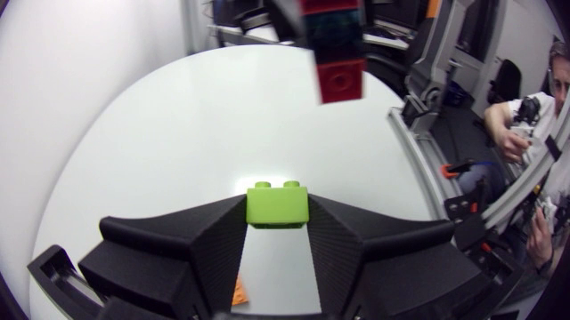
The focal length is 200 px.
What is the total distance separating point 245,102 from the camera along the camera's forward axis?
1.648 ft

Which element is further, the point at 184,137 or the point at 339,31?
the point at 184,137

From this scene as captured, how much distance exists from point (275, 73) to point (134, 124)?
45.6cm

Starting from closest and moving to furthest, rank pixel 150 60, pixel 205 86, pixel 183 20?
pixel 205 86, pixel 183 20, pixel 150 60

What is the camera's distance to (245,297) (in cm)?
19.2

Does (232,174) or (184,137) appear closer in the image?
(232,174)

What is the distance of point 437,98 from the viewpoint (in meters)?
0.311

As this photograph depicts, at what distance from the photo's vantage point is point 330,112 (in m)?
0.478

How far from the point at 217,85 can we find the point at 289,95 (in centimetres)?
21.9

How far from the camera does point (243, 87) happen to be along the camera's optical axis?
55.8cm

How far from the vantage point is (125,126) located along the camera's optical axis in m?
0.442

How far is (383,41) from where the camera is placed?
1093 mm

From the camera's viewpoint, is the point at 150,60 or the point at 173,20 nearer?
the point at 150,60

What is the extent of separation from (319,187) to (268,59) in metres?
0.557

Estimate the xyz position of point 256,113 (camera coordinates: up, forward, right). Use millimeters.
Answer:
(74, 471, -44)

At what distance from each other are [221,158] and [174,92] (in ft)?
1.082

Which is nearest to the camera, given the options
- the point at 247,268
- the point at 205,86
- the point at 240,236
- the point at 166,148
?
the point at 240,236

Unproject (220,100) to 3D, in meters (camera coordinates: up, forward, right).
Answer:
(0.119, 0.514, -0.146)

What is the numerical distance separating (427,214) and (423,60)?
11.88 inches

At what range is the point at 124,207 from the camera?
0.923 feet

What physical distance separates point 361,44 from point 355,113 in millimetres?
414

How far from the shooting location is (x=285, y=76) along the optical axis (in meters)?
0.614

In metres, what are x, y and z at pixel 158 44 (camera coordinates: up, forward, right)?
(0.505, 0.809, -0.589)
